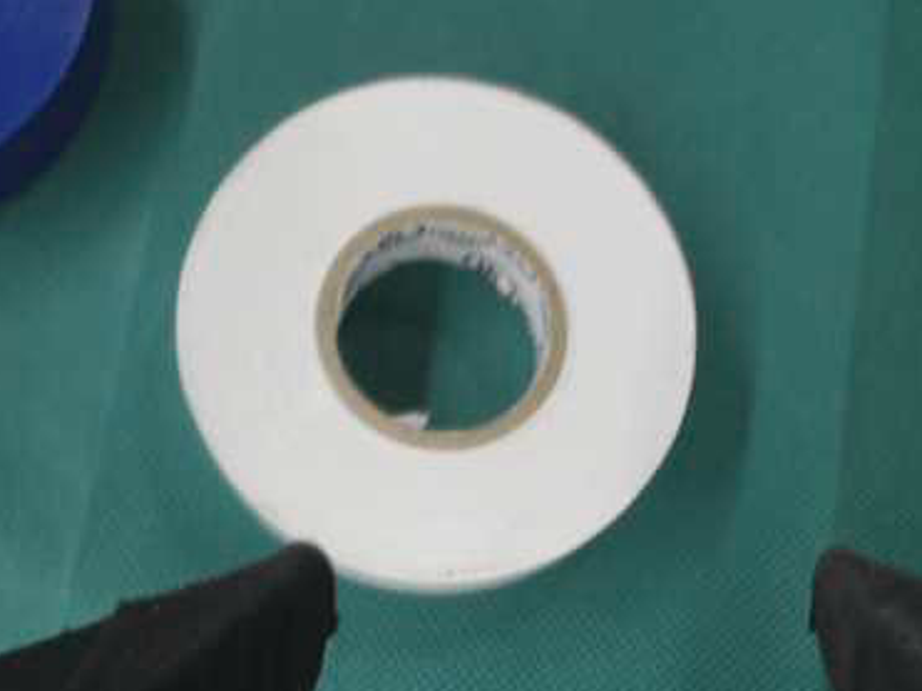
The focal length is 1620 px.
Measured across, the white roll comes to 0.075 m.
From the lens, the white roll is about 0.239 m away.
